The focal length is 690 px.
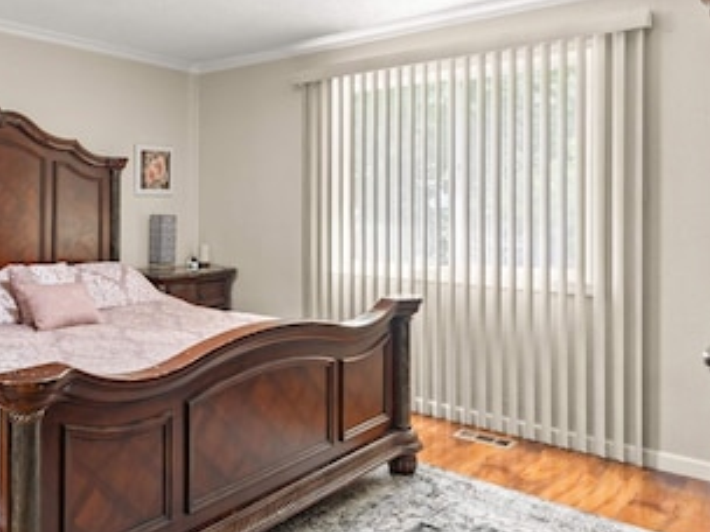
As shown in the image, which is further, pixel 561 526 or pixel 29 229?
pixel 29 229

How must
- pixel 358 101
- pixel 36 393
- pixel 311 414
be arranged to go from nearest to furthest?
pixel 36 393 → pixel 311 414 → pixel 358 101

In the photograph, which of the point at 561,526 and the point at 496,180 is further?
the point at 496,180

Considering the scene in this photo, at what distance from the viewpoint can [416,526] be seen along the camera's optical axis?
9.46 feet

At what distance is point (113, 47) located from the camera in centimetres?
457

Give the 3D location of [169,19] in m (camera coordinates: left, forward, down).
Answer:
(1.13, 4.02, -1.51)

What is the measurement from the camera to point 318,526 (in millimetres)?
2802

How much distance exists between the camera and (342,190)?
15.3 ft

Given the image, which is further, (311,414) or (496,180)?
(496,180)

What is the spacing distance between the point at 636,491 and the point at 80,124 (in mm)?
3773

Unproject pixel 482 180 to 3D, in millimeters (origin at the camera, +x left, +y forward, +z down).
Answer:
(-683, 4156, -493)

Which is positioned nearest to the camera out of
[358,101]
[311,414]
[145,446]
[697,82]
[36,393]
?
[36,393]

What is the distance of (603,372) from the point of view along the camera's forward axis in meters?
3.91

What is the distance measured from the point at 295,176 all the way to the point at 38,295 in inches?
82.8

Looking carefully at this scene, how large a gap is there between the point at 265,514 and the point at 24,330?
160 cm

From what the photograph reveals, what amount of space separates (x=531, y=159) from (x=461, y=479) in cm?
173

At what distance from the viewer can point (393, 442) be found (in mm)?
3337

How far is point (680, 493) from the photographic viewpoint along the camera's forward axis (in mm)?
3516

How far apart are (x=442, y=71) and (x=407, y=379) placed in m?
1.89

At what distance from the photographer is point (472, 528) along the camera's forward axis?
2.91m

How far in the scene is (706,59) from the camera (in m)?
3.60

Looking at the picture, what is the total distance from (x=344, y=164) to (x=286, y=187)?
1.75 ft

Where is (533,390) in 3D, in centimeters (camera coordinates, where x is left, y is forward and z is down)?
(-93, 412, 67)
